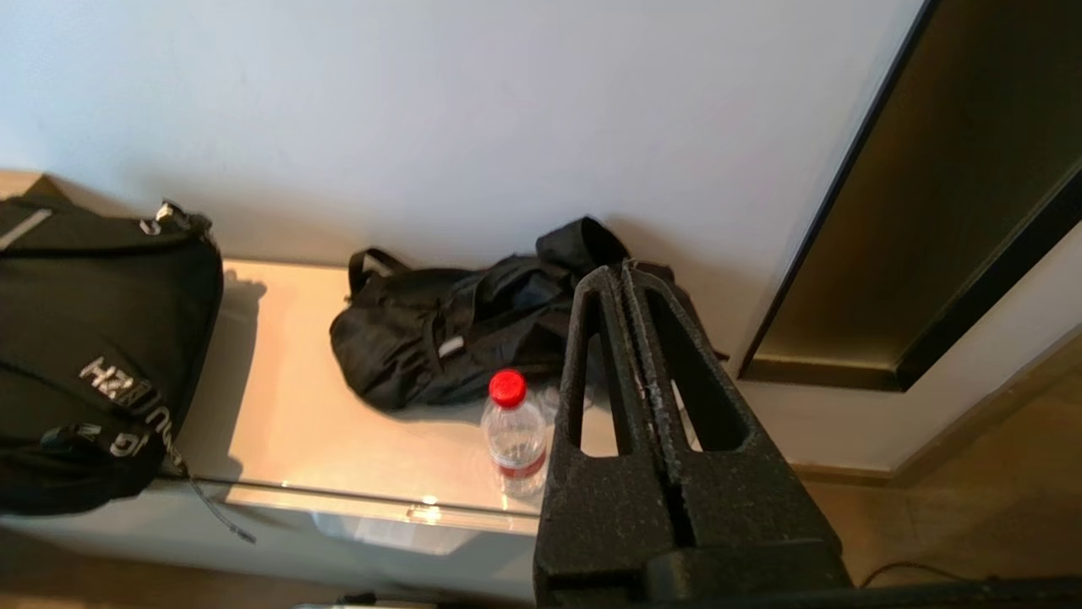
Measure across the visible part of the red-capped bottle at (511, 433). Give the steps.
True size ≈ 6.0 cm
Opposite edges: (487, 441), (544, 424)
Size in the image = √((544 − 487)² + (441 − 424)²) = 59 px
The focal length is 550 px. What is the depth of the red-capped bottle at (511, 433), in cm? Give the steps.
Distance from the camera = focal length × true size ÷ size in the image = 550 × 6.0 ÷ 59 = 55.9 cm
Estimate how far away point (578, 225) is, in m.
0.69
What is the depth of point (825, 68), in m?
0.54
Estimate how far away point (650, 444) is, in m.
0.09
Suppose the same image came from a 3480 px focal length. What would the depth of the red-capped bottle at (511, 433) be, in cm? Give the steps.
Distance from the camera = focal length × true size ÷ size in the image = 3480 × 6.0 ÷ 59 = 353.9 cm
